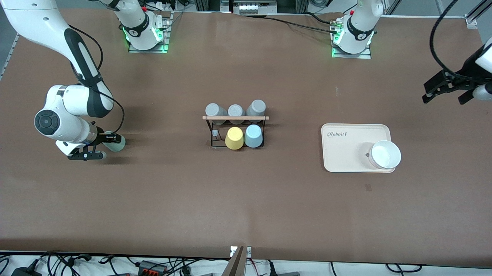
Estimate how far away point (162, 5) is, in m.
2.223
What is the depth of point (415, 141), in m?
1.115
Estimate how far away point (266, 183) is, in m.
1.054
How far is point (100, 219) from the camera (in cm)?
100.5
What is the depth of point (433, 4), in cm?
244.1
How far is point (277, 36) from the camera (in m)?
1.282
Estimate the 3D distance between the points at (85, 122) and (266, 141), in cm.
68.7
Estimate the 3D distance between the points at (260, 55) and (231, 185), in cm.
65.6
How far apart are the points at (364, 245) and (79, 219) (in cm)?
113.3
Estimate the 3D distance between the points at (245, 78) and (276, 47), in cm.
23.3
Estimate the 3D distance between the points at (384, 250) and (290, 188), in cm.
42.8
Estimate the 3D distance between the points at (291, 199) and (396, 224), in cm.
42.3
